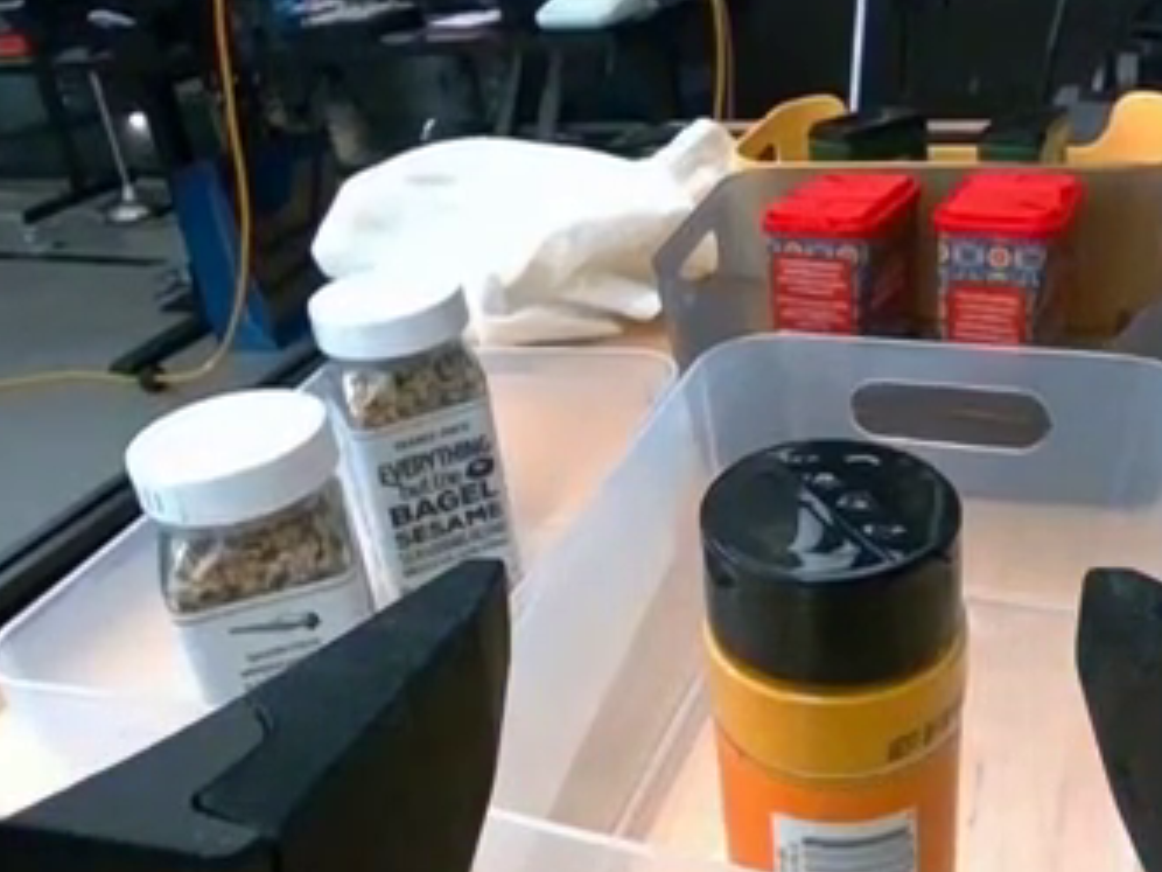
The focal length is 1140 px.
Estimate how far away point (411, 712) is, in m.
0.079
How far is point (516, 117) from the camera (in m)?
3.115
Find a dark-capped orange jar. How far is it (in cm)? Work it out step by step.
Position in the image: (831, 698)
Opposite edges: (712, 677), (964, 677)
Apparent span = 964 - 712 = 252 px
Physical span ≈ 4.3 cm
Depth = focal length × physical span / apparent span = 1140 × 4.3 / 252 = 19.5 cm
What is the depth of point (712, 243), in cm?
48.3
